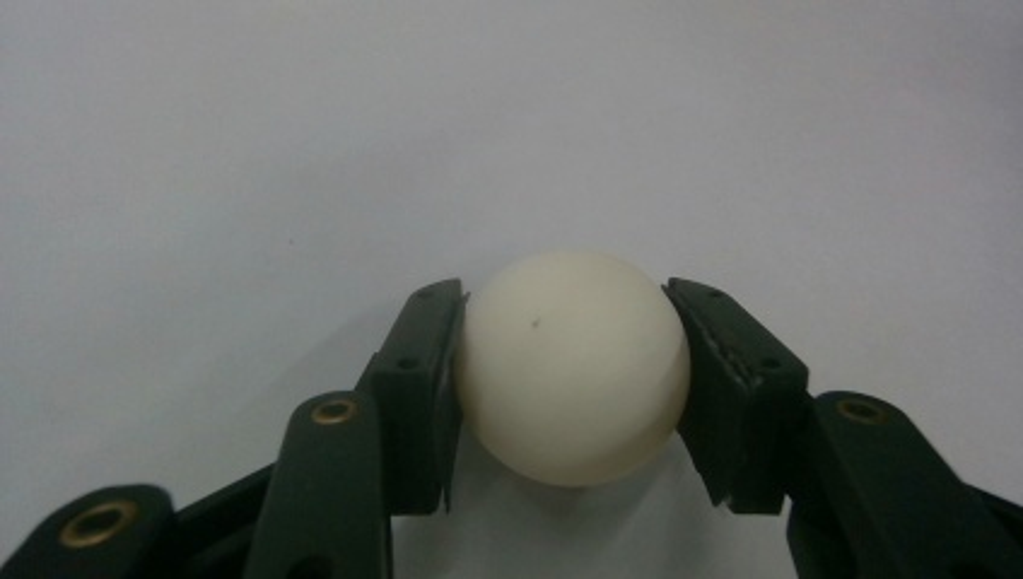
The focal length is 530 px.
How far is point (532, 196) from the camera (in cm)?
14.0
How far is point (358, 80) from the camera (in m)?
0.156
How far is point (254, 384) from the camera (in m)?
0.106
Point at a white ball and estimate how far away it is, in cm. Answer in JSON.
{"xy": [573, 351], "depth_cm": 6.4}
